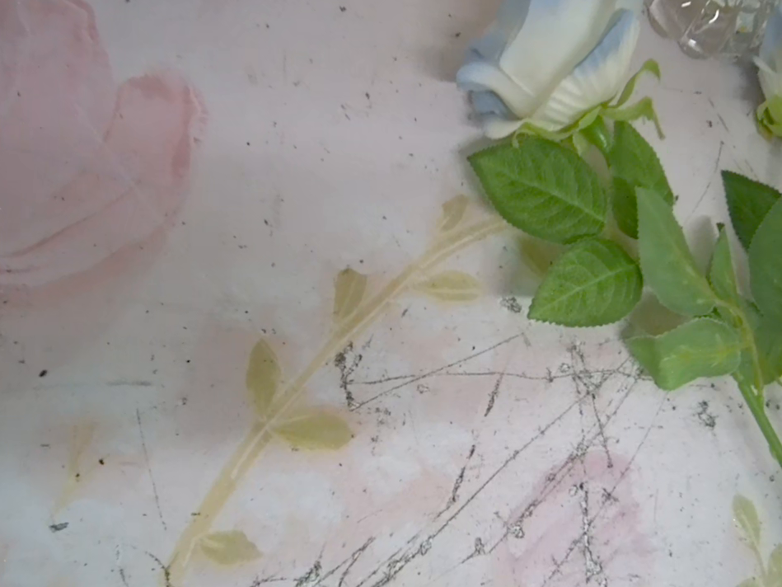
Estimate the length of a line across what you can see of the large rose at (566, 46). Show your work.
Real size: about 5.4 cm
Edges: (503, 3), (622, 85)
Apparent size = sqrt((622 - 503)^2 + (85 - 3)^2) = 145 px
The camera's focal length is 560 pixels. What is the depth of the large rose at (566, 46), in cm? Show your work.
Depth = focal length * real size / apparent size = 560 * 5.4 / 145 = 20.9 cm
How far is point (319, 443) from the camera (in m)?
0.21
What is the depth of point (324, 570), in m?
0.21
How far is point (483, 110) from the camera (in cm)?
24.0
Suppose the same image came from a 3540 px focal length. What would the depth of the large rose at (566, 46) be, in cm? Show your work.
Depth = focal length * real size / apparent size = 3540 * 5.4 / 145 = 131.8 cm
